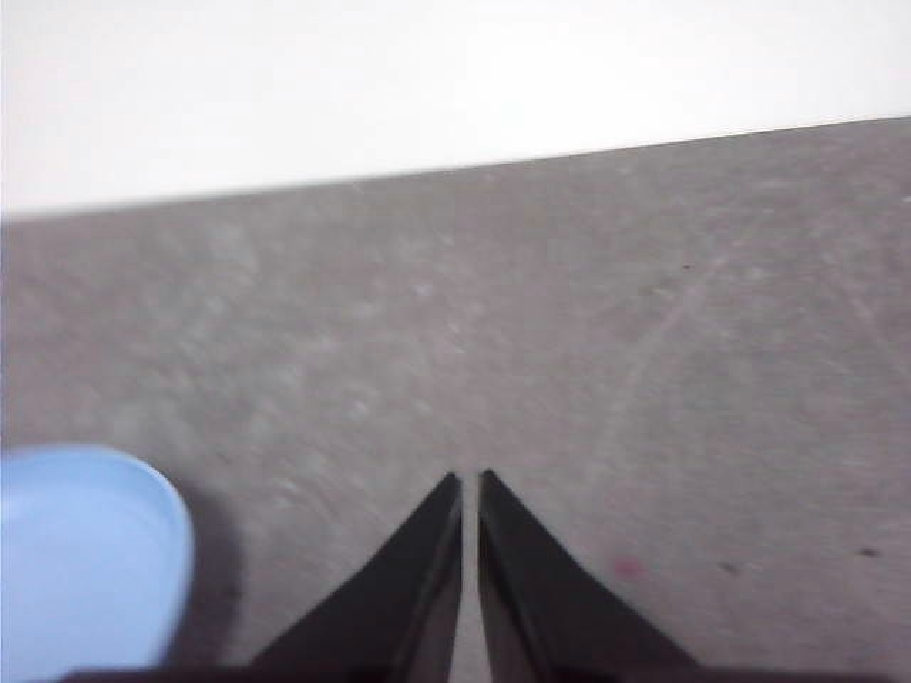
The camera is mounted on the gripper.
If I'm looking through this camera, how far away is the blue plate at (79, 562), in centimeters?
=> 28.1
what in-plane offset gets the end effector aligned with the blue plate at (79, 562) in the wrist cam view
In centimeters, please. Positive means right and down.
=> -17.0, 12.1
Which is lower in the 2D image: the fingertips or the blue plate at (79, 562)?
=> the blue plate at (79, 562)
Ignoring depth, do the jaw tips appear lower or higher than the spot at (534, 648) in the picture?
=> higher
